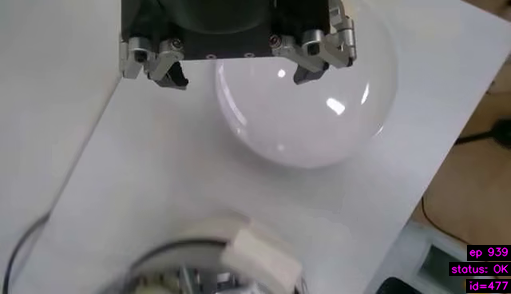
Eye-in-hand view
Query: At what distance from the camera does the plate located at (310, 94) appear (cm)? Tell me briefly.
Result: Depth: 46.7 cm.
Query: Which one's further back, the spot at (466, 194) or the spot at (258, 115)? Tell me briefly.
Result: It's the spot at (466, 194).
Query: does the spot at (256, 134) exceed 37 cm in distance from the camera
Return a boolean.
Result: true
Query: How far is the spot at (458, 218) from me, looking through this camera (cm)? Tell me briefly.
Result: It's 108.6 cm away.
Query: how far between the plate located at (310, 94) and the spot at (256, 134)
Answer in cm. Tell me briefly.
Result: Close to 12.0 cm.
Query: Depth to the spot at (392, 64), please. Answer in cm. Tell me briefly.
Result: Estimated at 44.8 cm.
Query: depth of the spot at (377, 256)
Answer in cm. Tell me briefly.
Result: Roughly 44.6 cm.
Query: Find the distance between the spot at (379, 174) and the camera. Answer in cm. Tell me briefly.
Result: It's about 44.8 cm away.
